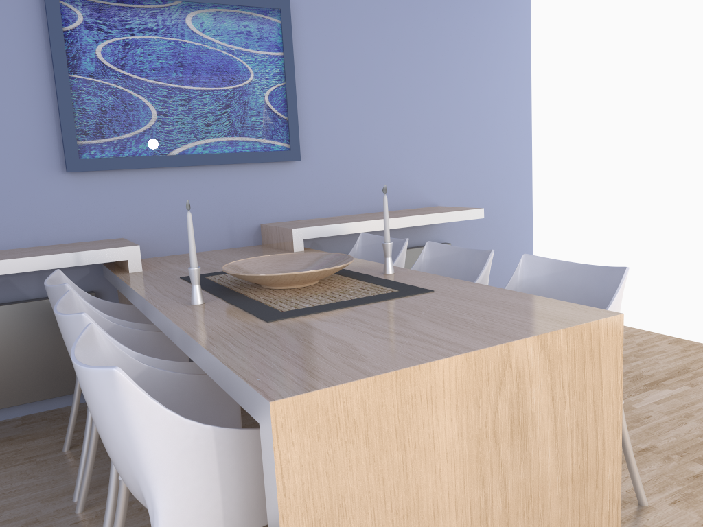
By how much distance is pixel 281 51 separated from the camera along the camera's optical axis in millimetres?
3433

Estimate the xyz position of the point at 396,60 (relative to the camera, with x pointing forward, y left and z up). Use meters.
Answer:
(3.88, -0.29, 1.30)

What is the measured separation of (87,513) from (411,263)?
2467 millimetres

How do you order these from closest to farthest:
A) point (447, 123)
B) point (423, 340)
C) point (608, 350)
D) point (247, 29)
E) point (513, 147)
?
point (423, 340), point (608, 350), point (247, 29), point (447, 123), point (513, 147)

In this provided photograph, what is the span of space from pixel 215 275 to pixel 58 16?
4.90ft

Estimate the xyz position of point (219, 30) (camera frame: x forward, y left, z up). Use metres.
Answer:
(3.25, 0.71, 1.25)

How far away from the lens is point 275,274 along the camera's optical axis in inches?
80.4

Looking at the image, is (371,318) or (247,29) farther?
(247,29)

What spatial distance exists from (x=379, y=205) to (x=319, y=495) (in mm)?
2871

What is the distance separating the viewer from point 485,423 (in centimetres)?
141

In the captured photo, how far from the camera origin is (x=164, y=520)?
1225mm

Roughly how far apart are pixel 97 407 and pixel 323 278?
3.94 ft

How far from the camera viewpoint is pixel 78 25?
2.92 m

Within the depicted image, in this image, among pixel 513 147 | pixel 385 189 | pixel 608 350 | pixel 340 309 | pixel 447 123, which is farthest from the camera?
pixel 513 147

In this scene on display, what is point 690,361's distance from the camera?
3.28 metres

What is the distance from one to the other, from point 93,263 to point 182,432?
1.73 meters

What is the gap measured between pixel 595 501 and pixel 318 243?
95.0 inches

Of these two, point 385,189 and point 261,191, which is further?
point 261,191

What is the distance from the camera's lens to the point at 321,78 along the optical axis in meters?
3.65

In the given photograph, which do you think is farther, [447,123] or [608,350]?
[447,123]

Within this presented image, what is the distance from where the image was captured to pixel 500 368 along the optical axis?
4.64 feet

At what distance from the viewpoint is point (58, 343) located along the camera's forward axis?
303cm

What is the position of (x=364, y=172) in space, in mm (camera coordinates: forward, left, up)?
(3860, -81, 577)
